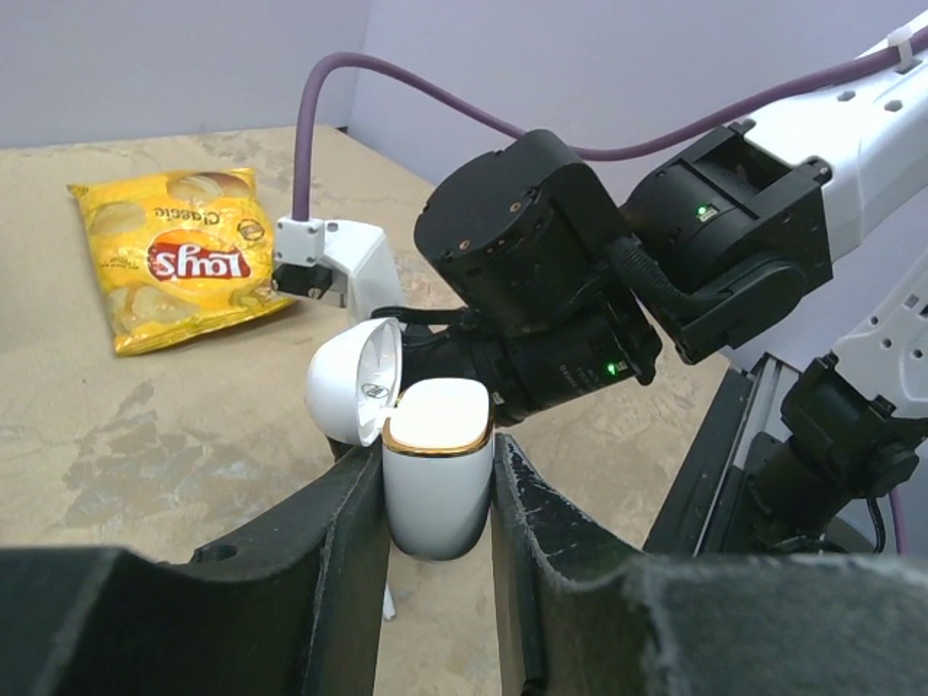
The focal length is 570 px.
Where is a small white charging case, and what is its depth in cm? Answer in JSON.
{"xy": [437, 431], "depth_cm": 11.3}
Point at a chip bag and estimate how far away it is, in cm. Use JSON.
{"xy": [181, 239], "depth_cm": 49.2}
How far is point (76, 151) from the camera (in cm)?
59.7
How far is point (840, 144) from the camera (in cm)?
22.1
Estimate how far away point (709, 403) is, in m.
0.599
